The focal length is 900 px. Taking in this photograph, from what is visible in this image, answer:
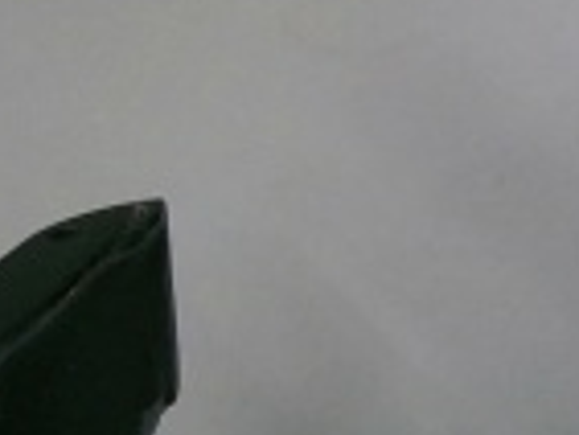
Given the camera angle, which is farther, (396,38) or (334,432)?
(396,38)

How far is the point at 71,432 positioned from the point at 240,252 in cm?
7.4

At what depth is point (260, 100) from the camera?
0.168 metres

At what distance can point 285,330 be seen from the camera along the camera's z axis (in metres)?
0.139

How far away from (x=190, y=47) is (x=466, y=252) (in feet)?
0.242

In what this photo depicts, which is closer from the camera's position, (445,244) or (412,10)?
(445,244)

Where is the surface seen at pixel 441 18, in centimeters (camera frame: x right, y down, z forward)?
(2.9, -3.9, 17.0)

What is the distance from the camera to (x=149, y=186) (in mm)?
162

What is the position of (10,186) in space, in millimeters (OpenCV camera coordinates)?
(-47, -6, 170)

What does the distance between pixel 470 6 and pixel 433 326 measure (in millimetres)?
70

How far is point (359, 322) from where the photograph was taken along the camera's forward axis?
0.447 ft

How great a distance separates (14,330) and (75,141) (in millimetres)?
106

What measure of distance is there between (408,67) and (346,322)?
53 millimetres

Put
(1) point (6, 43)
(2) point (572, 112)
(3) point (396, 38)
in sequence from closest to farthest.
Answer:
1. (2) point (572, 112)
2. (3) point (396, 38)
3. (1) point (6, 43)

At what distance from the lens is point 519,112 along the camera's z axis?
5.99 inches

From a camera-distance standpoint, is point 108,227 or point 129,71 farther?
point 129,71

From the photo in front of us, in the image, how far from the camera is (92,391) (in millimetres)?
79

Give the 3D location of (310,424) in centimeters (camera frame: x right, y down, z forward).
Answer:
(0.3, 2.9, 12.9)

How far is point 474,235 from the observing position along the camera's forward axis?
140 millimetres

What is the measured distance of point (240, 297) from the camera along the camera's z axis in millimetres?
144

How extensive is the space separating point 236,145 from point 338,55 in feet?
0.088

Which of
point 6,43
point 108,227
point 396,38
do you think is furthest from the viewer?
point 6,43

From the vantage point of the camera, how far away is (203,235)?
0.502ft
